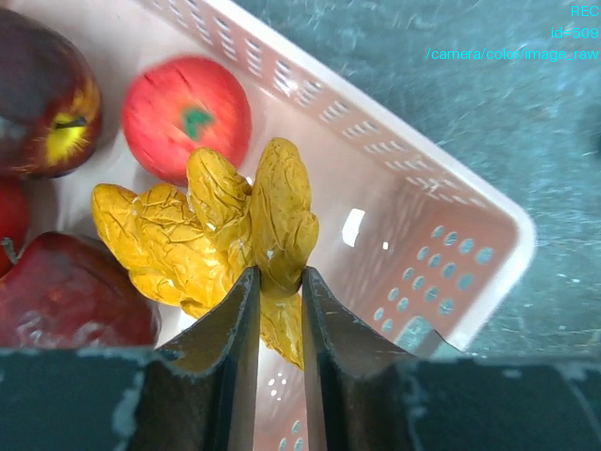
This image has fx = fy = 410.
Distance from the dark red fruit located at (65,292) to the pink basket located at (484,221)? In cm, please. 19.8 cm
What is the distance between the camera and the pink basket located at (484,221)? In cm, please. 19.5 cm
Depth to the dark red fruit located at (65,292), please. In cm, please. 18.1 cm
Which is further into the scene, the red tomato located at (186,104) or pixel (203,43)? Pixel (203,43)
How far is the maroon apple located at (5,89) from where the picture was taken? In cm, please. 16.1 cm
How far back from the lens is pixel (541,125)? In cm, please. 24.8 cm
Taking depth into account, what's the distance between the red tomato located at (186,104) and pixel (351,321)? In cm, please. 12.6 cm
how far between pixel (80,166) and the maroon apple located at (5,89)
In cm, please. 5.4 cm
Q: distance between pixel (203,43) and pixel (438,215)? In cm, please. 16.4 cm
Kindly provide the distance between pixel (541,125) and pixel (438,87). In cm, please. 6.8 cm
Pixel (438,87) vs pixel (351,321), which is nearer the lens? Pixel (351,321)
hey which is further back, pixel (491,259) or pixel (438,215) Pixel (438,215)
